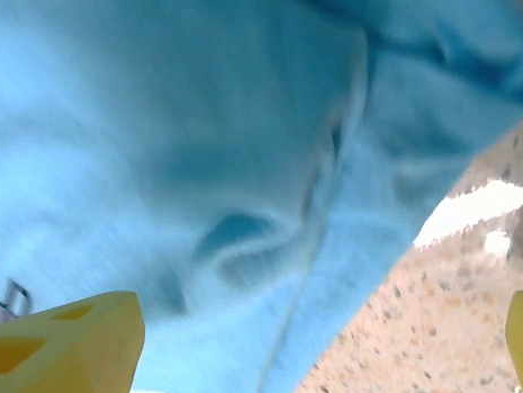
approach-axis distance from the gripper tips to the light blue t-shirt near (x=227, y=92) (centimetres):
2.1
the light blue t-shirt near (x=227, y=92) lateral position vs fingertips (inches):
left 0.8
